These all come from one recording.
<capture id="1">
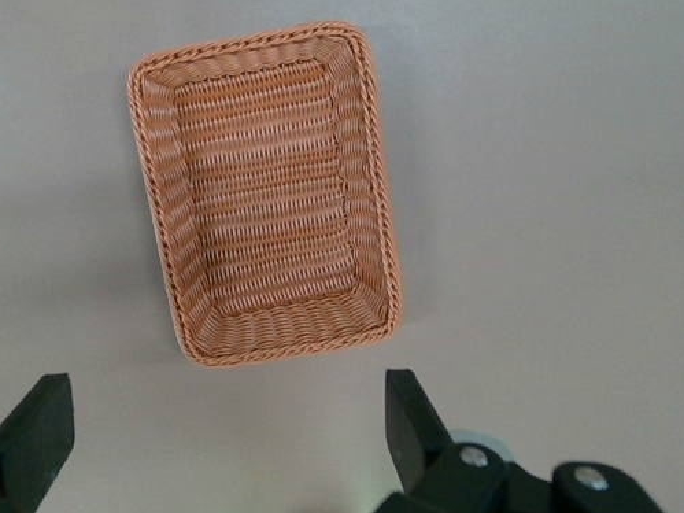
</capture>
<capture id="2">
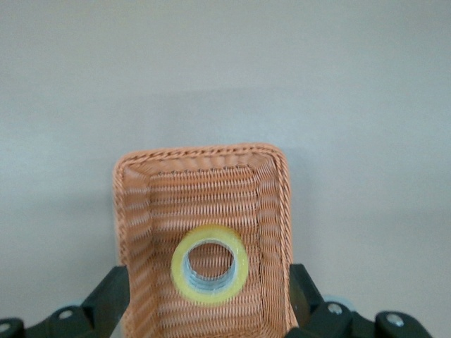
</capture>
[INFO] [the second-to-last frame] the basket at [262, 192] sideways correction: right 1.2 cm
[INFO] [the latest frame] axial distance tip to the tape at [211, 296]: 22.2 cm
